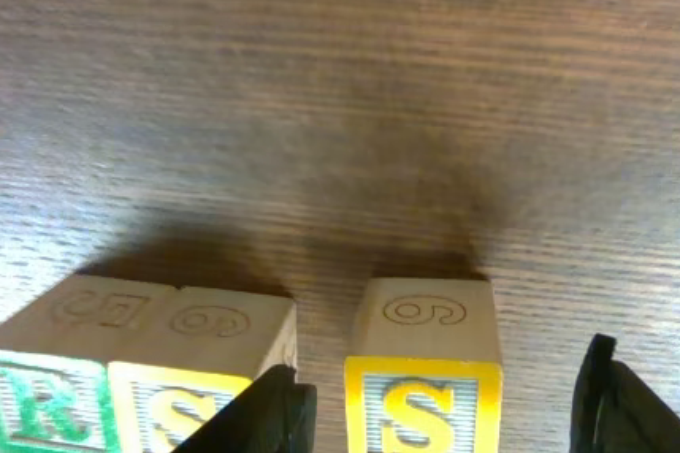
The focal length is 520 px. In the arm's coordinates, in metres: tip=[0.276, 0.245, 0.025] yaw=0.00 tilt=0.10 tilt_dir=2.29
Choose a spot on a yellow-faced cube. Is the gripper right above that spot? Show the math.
Yellow-faced cube: pixel (424, 365)
Going straight down, the gripper lands at: (415, 371)
Offset right in the picture ≈ 0.001 m
Offset up in the picture ≈ 0.001 m
Picture right, in the arm's axes = (cos(yaw), sin(yaw)) = (cos(0.00), sin(0.00)) = (1.000, 0.000)
Picture up, in the arm's axes = (-sin(yaw), cos(yaw)) = (0.000, 1.000)
Move = offset right · picture right + offset up · picture up = 0.001 · (1.000, 0.000) + 0.001 · (0.000, 1.000) = (0.001, 0.001) m
Target = tip + move = (0.276, 0.245) + (0.001, 0.001) = (0.277, 0.246) m
Length of the move = √(0.001² + 0.001²) = 0.001 m
Lined up (within 0.02 m)? 0.001 < 0.02, so yes
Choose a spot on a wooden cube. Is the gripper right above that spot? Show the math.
Wooden cube: pixel (219, 334)
Going straight down, the gripper lands at: (415, 371)
Offset right in the picture ≈ -0.046 m
Offset up in the picture ≈ -0.002 m
Picture right, in the arm's axes = (cos(yaw), sin(yaw)) = (cos(0.00), sin(0.00)) = (1.000, 0.000)
Picture up, in the arm's axes = (-sin(yaw), cos(yaw)) = (0.000, 1.000)
Move = offset right · picture right + offset up · picture up = -0.046 · (1.000, 0.000) + (-0.002) · (0.000, 1.000) = (-0.046, -0.002) m
Target = tip + move = (0.276, 0.245) + (-0.046, -0.002) = (0.230, 0.243) m
Length of the move = √((-0.046)² + (-0.002)²) = 0.046 m
Lined up (within 0.02 m)? 0.046 ≥ 0.02, so no
